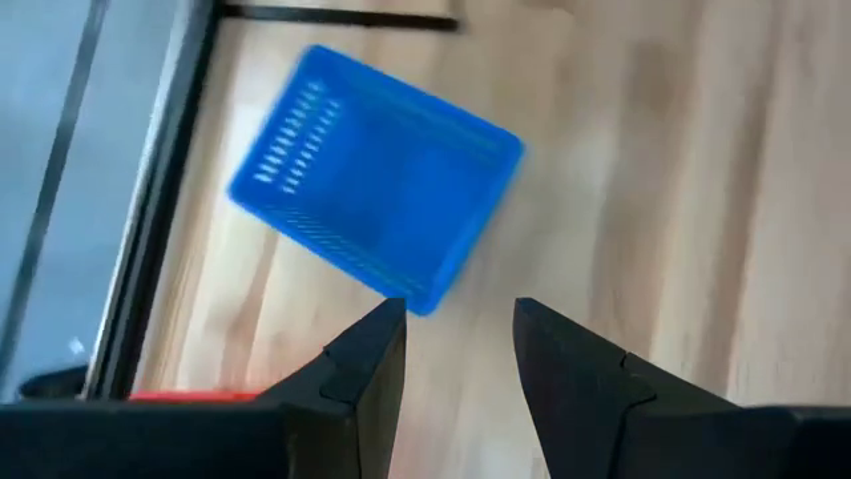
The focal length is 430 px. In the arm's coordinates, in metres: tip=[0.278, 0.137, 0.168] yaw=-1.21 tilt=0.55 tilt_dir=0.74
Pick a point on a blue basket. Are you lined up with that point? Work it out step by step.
Blue basket: pixel (374, 174)
Where the gripper would land: (506, 314)
Offset right in the image ~ -0.092 m
Offset up in the image ~ 0.100 m
Image right, in the arm's axes = (cos(yaw), sin(yaw)) = (cos(-1.21), sin(-1.21)) = (0.353, -0.936)
Image up, in the arm's axes = (-sin(yaw), cos(yaw)) = (0.936, 0.353)
Move = offset right * image right + offset up * image up = -0.092 * (0.353, -0.936) + 0.100 * (0.936, 0.353) = (0.061, 0.121) m
Target = tip + move = (0.278, 0.137) + (0.061, 0.121) = (0.339, 0.258) m
Length of the move = sqrt(0.061**2 + 0.121**2) = 0.136 m
Lined up (within 0.02 m)? 0.136 >= 0.02, so no
